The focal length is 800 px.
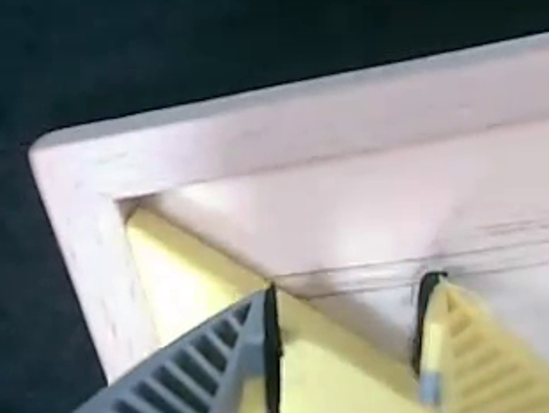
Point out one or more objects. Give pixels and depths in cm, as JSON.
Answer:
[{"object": "tray", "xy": [477, 89], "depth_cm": 10.2}]

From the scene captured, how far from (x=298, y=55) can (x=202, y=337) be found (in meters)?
0.040

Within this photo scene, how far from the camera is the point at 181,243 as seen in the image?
0.384ft

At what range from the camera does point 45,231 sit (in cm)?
12.2

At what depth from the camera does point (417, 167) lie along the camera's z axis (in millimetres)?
108

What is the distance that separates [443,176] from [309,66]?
2.4cm

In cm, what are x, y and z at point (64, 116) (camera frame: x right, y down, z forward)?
(-3.0, -1.3, 11.5)

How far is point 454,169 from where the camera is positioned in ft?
0.354

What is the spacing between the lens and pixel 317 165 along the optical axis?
110mm

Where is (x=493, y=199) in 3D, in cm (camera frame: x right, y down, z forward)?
(3.0, -0.1, 10.9)

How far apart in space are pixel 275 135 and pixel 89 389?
0.186 ft

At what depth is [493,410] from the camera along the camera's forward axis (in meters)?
0.099

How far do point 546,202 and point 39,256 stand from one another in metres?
0.075

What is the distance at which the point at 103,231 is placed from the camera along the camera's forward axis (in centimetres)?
11.5

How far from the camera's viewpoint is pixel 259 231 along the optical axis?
0.375 ft
